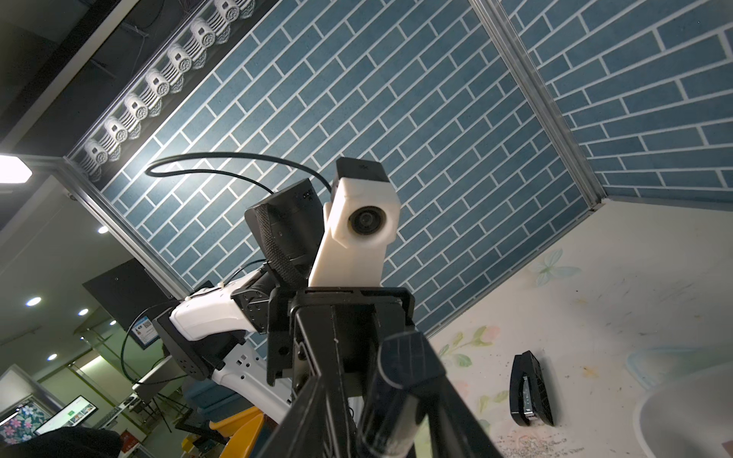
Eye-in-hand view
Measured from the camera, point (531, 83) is 0.616 m away.
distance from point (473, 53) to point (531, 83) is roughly 0.155 m
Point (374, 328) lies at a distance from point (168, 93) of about 0.760 m.
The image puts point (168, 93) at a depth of 0.612 m.
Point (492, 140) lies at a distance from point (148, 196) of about 0.900 m.
